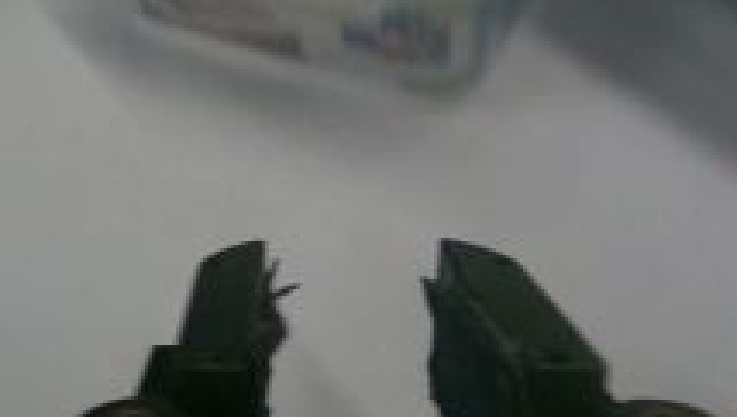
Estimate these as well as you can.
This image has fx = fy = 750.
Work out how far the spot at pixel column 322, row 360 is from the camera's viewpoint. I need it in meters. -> around 0.162 m
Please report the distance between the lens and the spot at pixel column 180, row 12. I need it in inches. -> around 8.1 in
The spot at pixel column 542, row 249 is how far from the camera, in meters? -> around 0.174 m
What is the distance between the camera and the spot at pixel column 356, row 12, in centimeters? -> around 16.9 cm
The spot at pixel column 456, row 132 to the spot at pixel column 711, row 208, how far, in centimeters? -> around 6.0 cm
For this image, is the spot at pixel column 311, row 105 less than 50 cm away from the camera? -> yep
